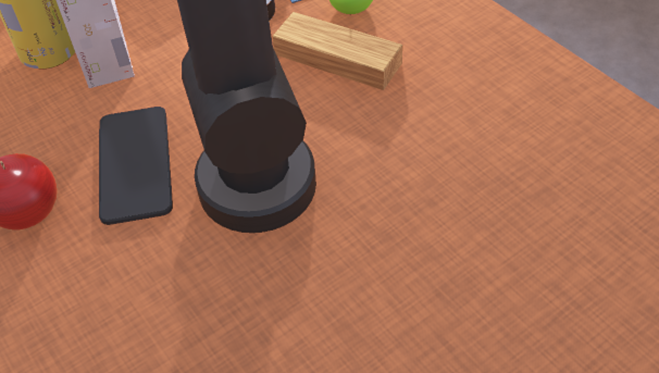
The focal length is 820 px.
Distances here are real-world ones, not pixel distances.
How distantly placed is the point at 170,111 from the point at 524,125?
1.323ft

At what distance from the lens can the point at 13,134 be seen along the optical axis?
937 millimetres

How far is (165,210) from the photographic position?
2.771 feet

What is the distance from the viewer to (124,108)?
0.955 meters

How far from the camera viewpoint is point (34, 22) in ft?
3.100

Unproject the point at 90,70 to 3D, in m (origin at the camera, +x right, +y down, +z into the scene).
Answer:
(-0.284, -0.138, 0.960)

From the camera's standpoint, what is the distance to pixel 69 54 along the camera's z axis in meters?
1.005

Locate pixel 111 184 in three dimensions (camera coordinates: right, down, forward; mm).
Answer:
(-234, -2, 870)

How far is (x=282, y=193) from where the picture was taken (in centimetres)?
81.7

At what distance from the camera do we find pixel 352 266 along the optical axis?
2.620ft

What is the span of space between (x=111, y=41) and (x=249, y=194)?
276 millimetres

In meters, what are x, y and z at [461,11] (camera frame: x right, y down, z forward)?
(0.166, -0.221, 1.036)

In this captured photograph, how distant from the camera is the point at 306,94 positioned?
95.5cm

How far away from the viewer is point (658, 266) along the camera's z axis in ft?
2.570

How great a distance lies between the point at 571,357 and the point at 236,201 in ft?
1.127
